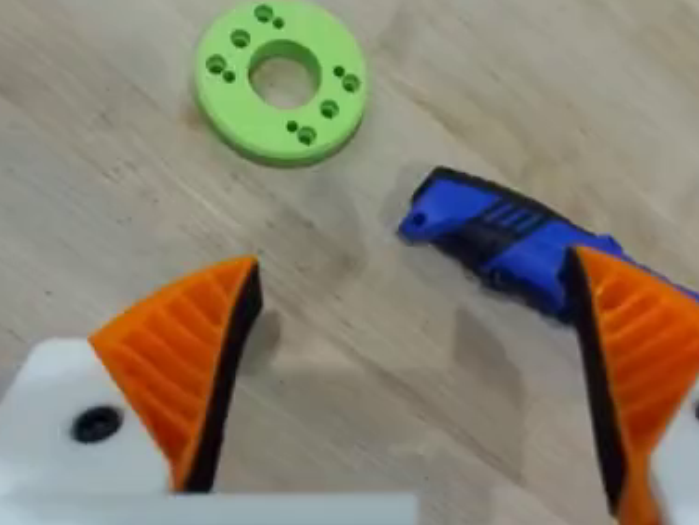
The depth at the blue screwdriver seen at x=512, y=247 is 33.6 centimeters.
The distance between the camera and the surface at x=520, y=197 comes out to 34.2 centimeters.
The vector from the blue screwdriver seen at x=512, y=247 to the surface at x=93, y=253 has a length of 20.6 centimeters.
